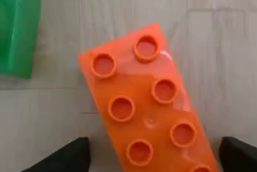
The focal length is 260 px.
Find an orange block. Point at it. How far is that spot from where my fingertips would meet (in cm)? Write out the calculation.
Where the fingertips would meet: pixel (154, 147), depth ≈ 10.9 cm
Orange block: pixel (152, 141), depth ≈ 8.4 cm
Ahead = object depth - fingertip depth = 8.4 - 10.9 = -2.5 cm
Right of the fingertips ≈ -0.3 cm
Down from the fingertips ≈ -0.6 cm
Total distance = sqrt(ahead^2 + right^2 + down^2) = sqrt((-2.5)^2 + (-0.3)^2 + (-0.6)^2) = 2.6 cm
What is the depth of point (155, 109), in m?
0.084
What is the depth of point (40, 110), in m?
0.105
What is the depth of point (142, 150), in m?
0.083
